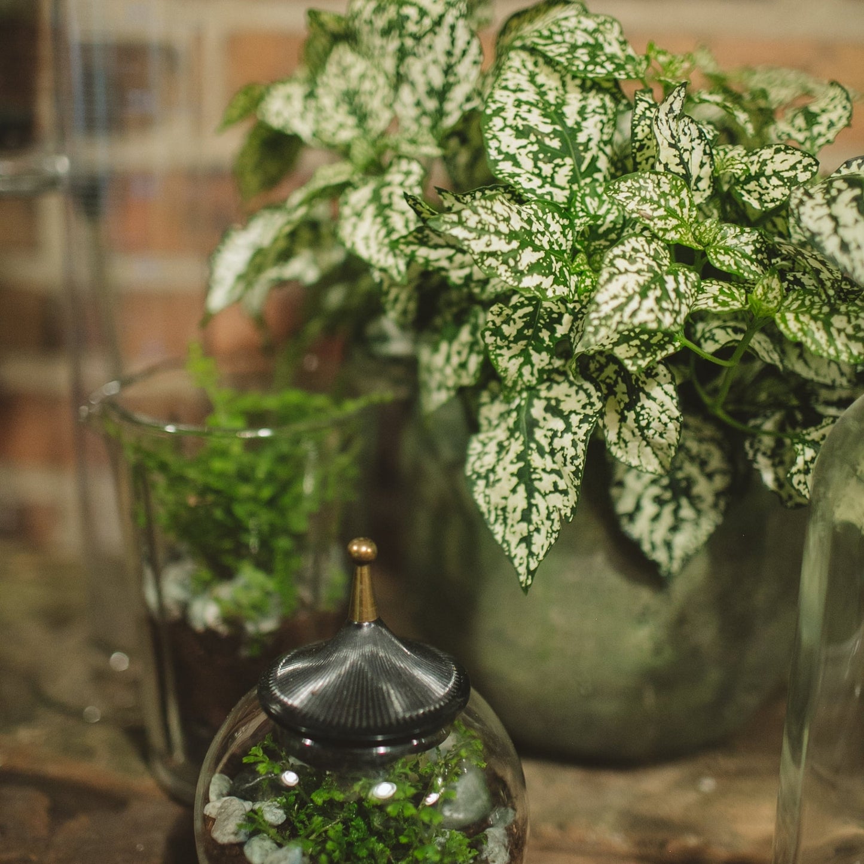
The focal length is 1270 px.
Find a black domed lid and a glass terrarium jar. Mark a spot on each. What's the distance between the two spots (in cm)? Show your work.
Black domed lid: pixel (364, 679), depth: about 43.8 cm
Glass terrarium jar: pixel (225, 541), depth: about 54.6 cm
Gap in the image plane: about 7.6 cm
Depth gap = 54.6 - 43.8 = 10.8 cm
Total distance = sqrt(gap in the image plane^2 + depth gap^2) = sqrt(7.6^2 + 10.8^2) = 13.2 cm
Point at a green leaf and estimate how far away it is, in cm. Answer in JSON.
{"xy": [530, 465], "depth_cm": 47.9}
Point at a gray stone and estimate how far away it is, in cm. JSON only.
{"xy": [467, 800], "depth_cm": 45.0}
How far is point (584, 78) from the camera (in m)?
0.492
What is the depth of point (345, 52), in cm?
56.1
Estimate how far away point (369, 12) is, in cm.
54.5
